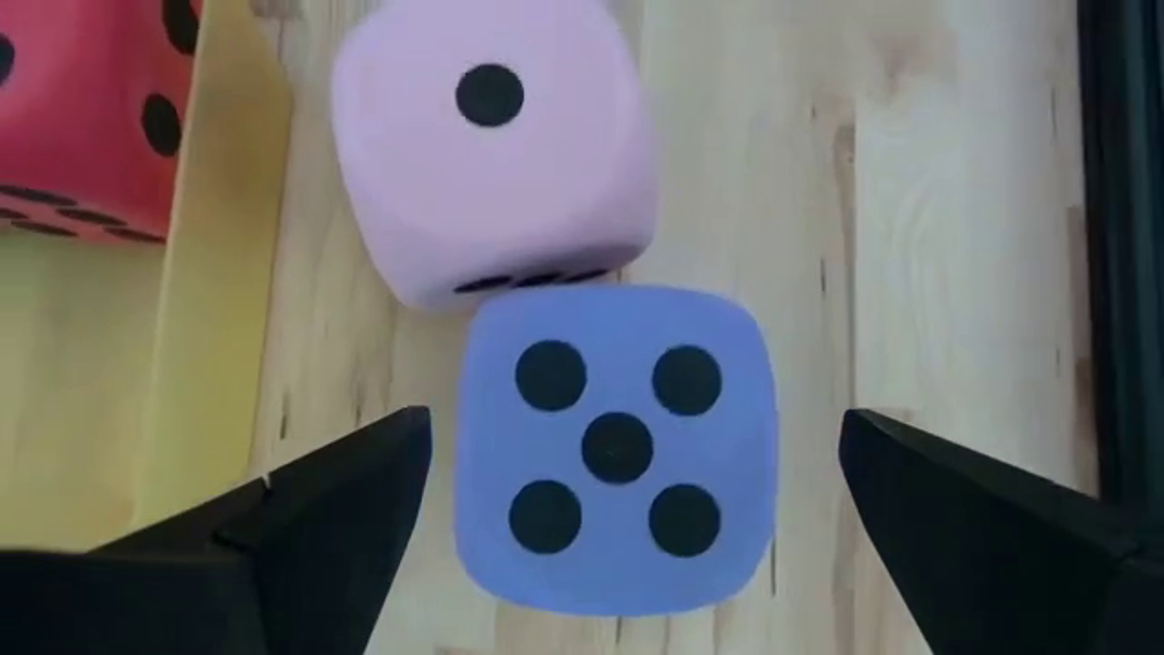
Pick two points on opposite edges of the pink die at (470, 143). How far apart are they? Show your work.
Real span ~ 7.9 cm
Edges: (343, 172), (646, 105)
Apparent span = sqrt((646 - 343)**2 + (172 - 105)**2) = 310 px
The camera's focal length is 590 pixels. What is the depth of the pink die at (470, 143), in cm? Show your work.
Depth = focal length * real span / apparent span = 590 * 7.9 / 310 = 15.0 cm
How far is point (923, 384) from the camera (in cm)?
22.7
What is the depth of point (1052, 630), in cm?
6.5
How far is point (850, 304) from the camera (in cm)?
22.9
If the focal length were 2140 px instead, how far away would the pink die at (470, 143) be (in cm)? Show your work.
Depth = focal length * real span / apparent span = 2140 * 7.9 / 310 = 54.5 cm
